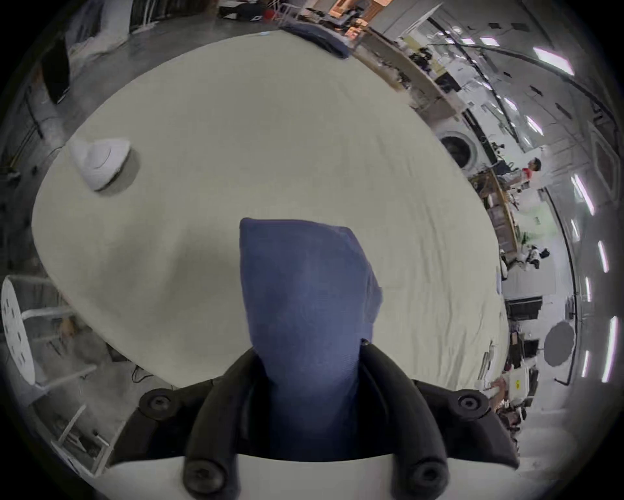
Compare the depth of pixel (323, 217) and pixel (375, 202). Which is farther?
Pixel (375, 202).

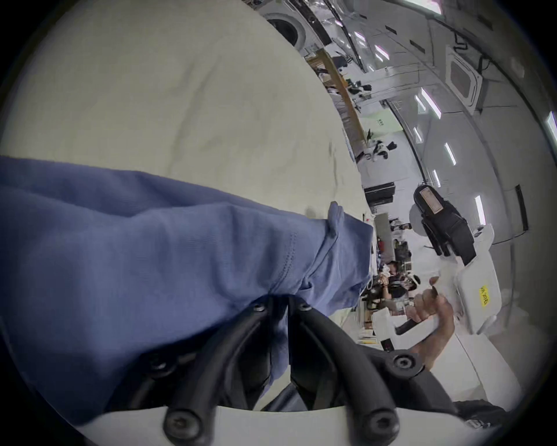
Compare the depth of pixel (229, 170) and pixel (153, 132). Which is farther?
Pixel (229, 170).

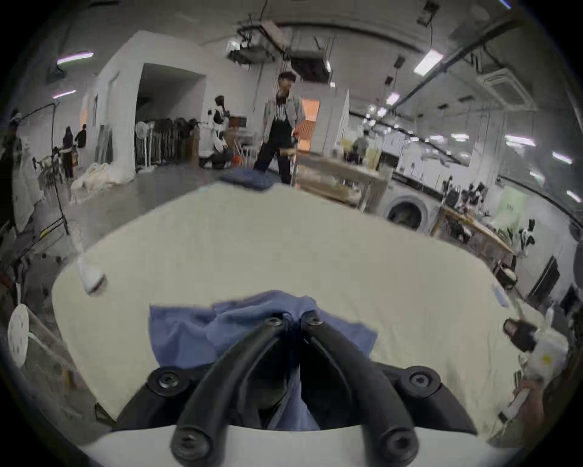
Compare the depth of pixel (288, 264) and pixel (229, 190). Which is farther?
Pixel (229, 190).

